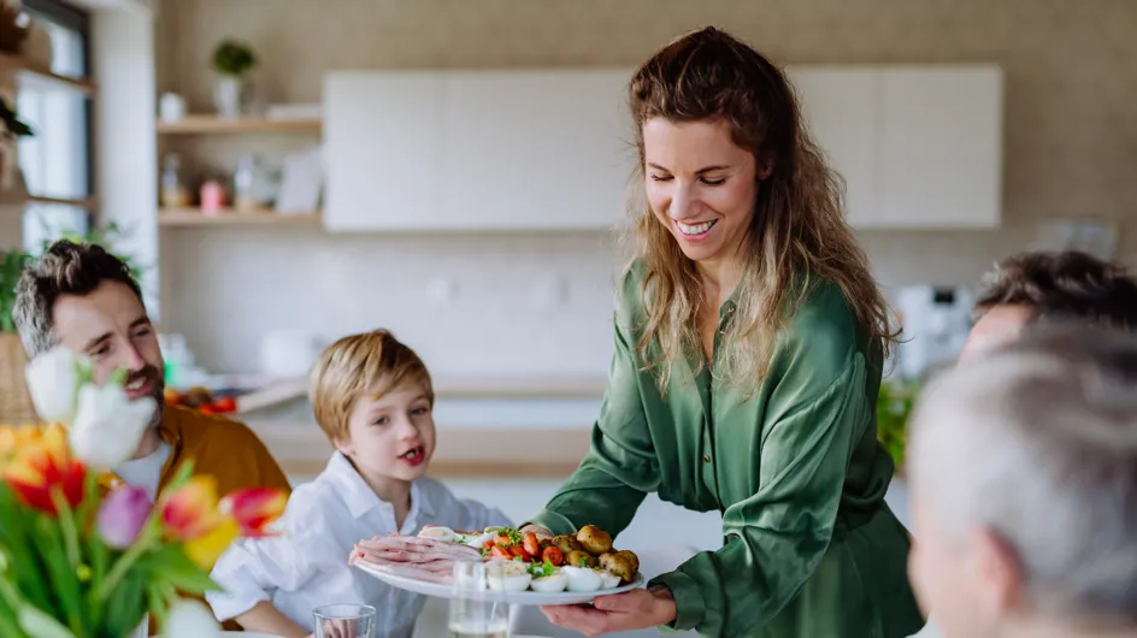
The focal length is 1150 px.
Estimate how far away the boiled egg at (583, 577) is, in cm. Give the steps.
Opposite edges: (565, 579), (601, 579)
Real size: about 4.2 cm
Apparent size = 601 - 565 = 36 px
Depth = focal length * real size / apparent size = 1150 * 4.2 / 36 = 134.2 cm
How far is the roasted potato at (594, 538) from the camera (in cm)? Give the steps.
Opposite edges: (576, 532), (611, 549)
Real size: about 4.9 cm
Apparent size = sqrt((611 - 576)^2 + (549 - 532)^2) = 39 px
Depth = focal length * real size / apparent size = 1150 * 4.9 / 39 = 144.5 cm
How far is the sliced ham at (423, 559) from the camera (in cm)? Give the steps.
Opposite edges: (361, 540), (479, 560)
Real size: about 14.5 cm
Apparent size = sqrt((479 - 361)^2 + (560 - 540)^2) = 120 px
Depth = focal length * real size / apparent size = 1150 * 14.5 / 120 = 139.0 cm
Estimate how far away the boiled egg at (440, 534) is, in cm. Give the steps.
Opposite edges: (419, 531), (458, 537)
Real size: about 5.1 cm
Apparent size = sqrt((458 - 419)^2 + (537 - 531)^2) = 39 px
Depth = focal length * real size / apparent size = 1150 * 5.1 / 39 = 150.4 cm
